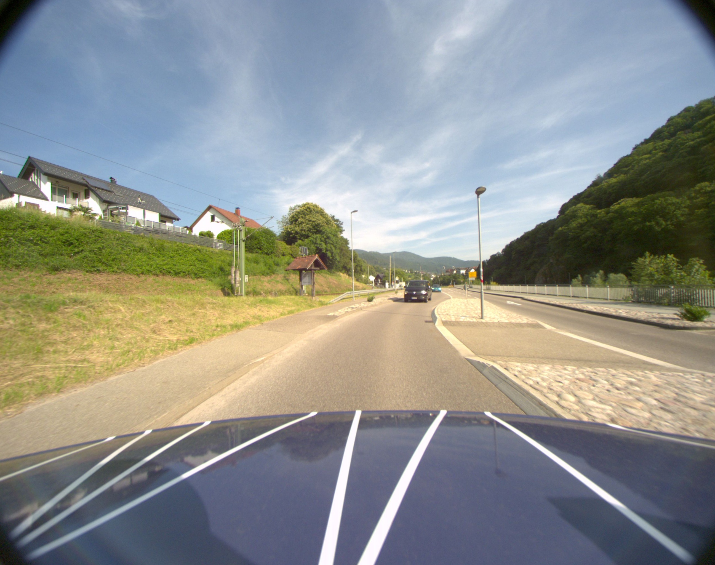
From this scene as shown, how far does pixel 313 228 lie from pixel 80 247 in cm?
3958

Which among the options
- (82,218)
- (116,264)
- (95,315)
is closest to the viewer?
(95,315)

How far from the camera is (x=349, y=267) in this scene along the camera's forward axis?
6893 centimetres

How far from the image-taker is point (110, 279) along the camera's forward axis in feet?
59.3

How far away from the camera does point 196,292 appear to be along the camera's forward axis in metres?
22.4

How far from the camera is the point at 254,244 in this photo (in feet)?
124

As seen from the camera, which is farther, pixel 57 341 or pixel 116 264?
pixel 116 264

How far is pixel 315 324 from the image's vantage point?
989cm

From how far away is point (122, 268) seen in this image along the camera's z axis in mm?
19456

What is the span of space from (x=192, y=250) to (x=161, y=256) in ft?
14.6

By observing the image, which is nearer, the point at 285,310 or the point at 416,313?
the point at 285,310

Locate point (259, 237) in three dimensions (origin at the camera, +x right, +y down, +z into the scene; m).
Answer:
(-15.43, -7.39, 38.97)

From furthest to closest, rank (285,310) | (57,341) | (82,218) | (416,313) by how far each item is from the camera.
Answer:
(82,218), (416,313), (285,310), (57,341)

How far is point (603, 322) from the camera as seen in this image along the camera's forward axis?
36.1ft

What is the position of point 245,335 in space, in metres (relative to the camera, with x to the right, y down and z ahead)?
(-3.48, 1.53, 7.71)

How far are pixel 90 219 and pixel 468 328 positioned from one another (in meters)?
34.9

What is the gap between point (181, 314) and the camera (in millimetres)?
7503

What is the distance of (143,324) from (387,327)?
23.7 feet

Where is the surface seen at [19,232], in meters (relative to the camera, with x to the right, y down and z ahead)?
(-22.31, -3.43, 16.51)

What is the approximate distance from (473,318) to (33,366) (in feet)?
39.0

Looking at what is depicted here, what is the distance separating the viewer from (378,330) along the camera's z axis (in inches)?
352

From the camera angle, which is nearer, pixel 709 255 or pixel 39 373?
pixel 39 373

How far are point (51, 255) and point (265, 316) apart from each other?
1712cm
